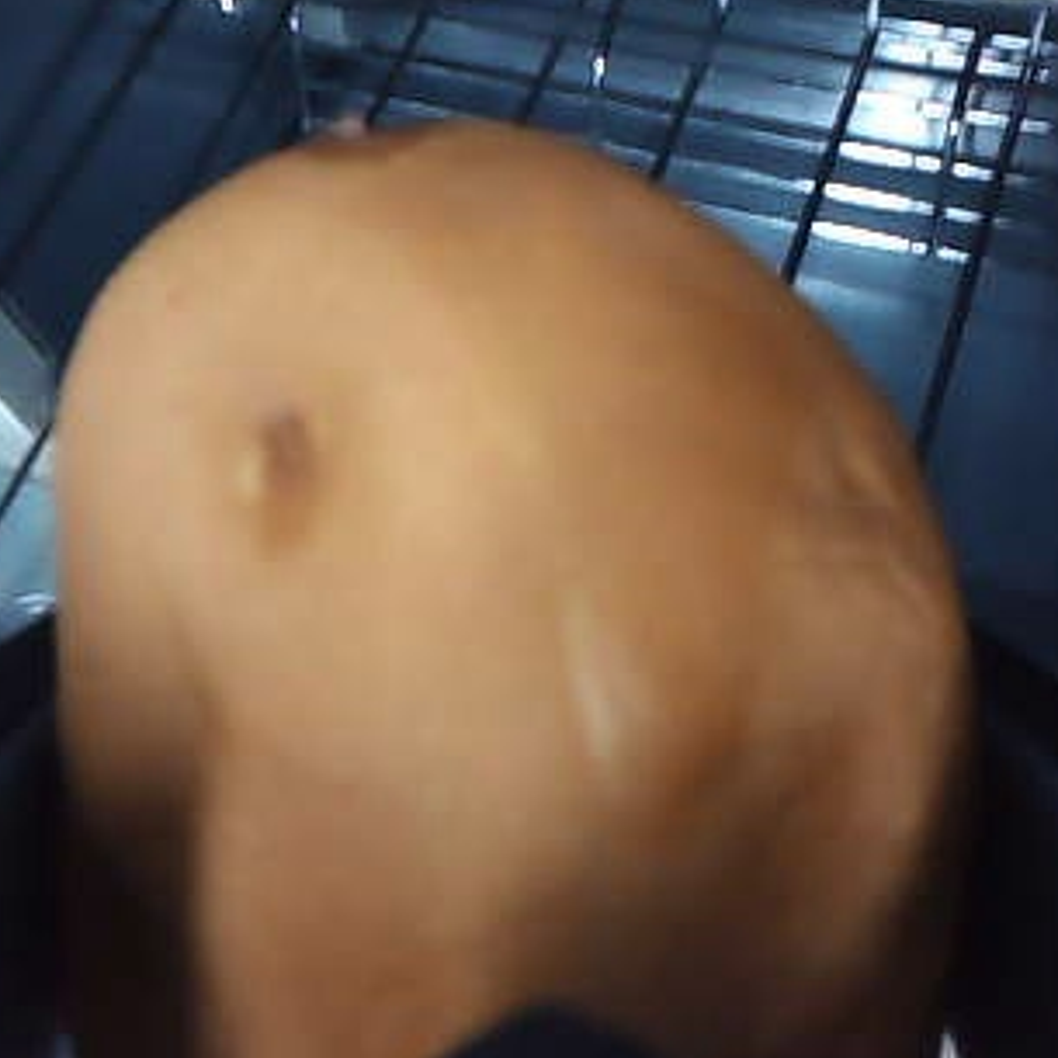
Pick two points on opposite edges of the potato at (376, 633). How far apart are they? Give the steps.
Real size ≈ 5.4 cm
Edge pixels: (57, 633), (966, 633)
Apparent size = 966 - 57 = 909 px
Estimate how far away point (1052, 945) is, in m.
0.099
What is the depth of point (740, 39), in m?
0.258
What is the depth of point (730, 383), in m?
0.085
